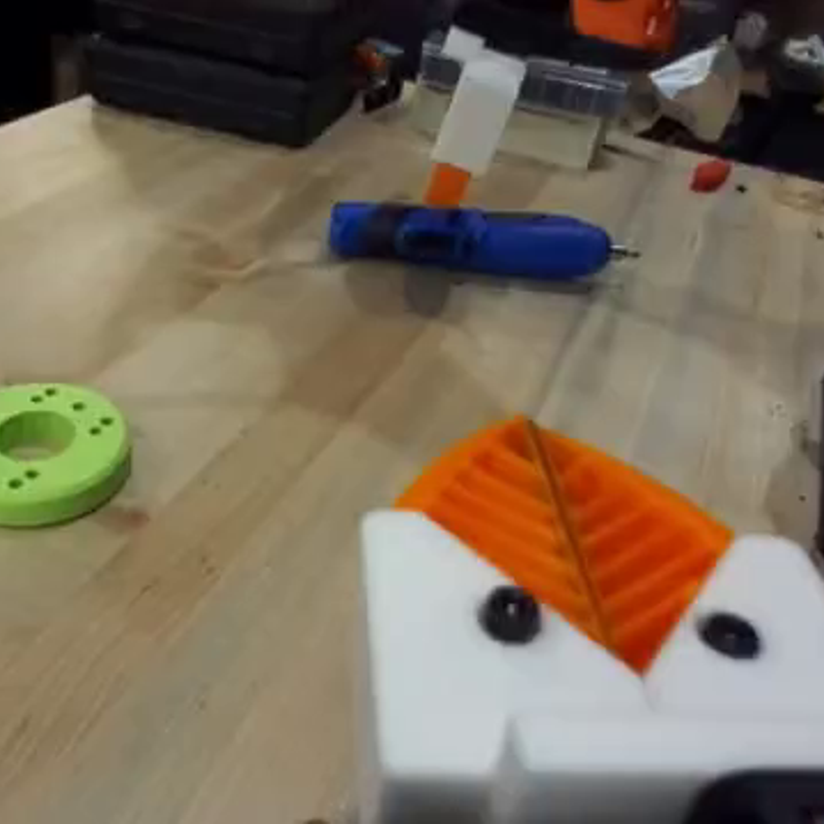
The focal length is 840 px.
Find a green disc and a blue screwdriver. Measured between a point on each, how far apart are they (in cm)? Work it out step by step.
Green disc: at (33, 453), depth ≈ 41.6 cm
Blue screwdriver: at (531, 246), depth ≈ 60.0 cm
Gap across the image ≈ 32.5 cm
Depth gap = 60.0 - 41.6 = 18.4 cm
Straight-line distance = √(gap across the image² + depth gap²) = √(32.5² + 18.4²) = 37.3 cm
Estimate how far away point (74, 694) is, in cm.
31.8
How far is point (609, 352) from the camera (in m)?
0.553
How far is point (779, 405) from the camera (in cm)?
52.3
